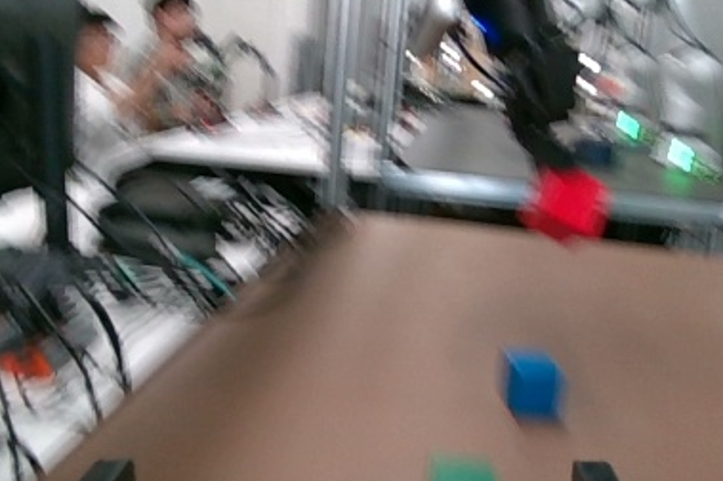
[INFO] depth reading for the blue block at pixel (531, 384) (cm): 75
[INFO] the blue block at pixel (531, 384) span across (cm): 6
